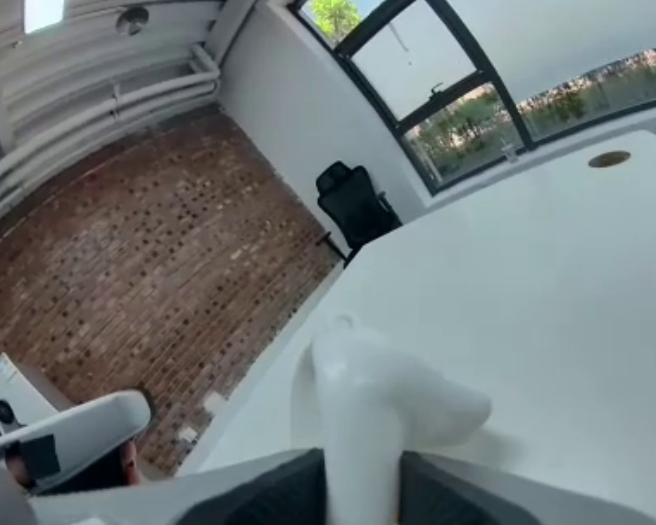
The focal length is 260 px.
Is the distance from the camera to the spot at pixel 218,156 smaller than the distance from the camera to the spot at pixel 579,147? Return a boolean.
Answer: False
What's the straight distance from the spot at pixel 218,156 over to the spot at pixel 384,234?
Answer: 168 cm.
From the camera's point of view, is the spot at pixel 468,170 or the spot at pixel 501,309 farther away?
Answer: The spot at pixel 468,170.
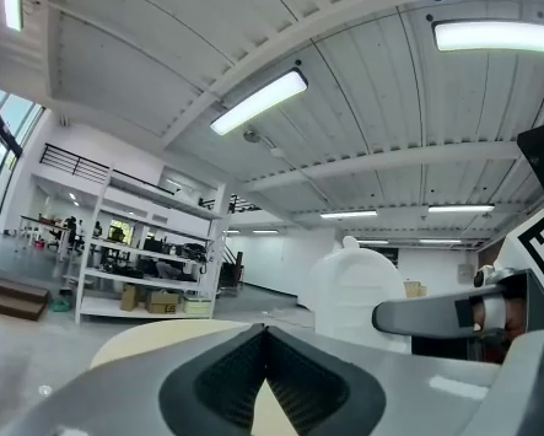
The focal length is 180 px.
Is the distance from the camera to the spot at pixel 202,260 smaller than the distance from the camera to the spot at pixel 308,227? Return a boolean.
Answer: True
What's the straight distance from the spot at pixel 430,215 over to the spot at pixel 335,224?
Answer: 249 cm.
From the camera's point of view, is the spot at pixel 430,215 or the spot at pixel 335,224 farther away?
Answer: The spot at pixel 335,224.
